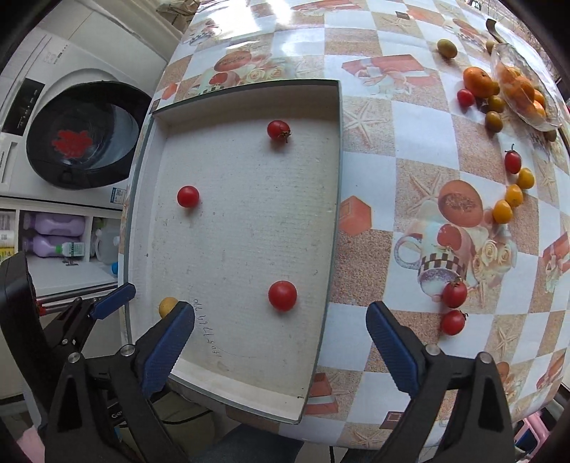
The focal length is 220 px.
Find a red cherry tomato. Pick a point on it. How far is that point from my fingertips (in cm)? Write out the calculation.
Where the fingertips would meet: pixel (281, 303), depth ≈ 12.9 cm
Red cherry tomato: pixel (281, 293), depth ≈ 16.6 cm
Ahead = object depth - fingertip depth = 16.6 - 12.9 = 3.7 cm
Right of the fingertips ≈ 0.1 cm
Down from the fingertips ≈ 0.2 cm
Total distance = √(ahead² + right² + down²) = √(3.7² + 0.1² + 0.2²) = 3.7 cm
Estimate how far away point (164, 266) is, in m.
0.215
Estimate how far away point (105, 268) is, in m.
0.687
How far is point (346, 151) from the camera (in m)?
0.169
